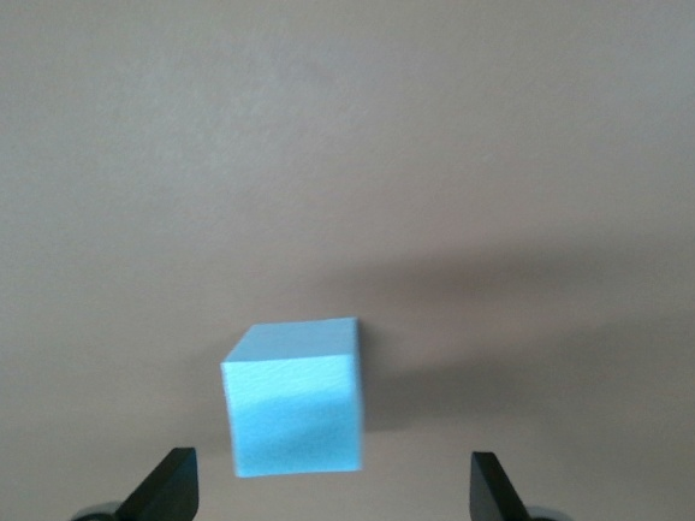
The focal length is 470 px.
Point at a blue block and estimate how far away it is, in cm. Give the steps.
Location: (291, 373)
Opposite edges: (227, 402), (359, 393)
Size in pixels = √((359 - 227)² + (402 - 393)²) = 132 px
Physical size ≈ 5.7 cm
Distance from the camera = focal length · physical size / size in pixels = 470 · 5.7 / 132 = 20.3 cm
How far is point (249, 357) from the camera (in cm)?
20.4
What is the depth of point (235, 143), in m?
0.25
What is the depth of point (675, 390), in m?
0.28
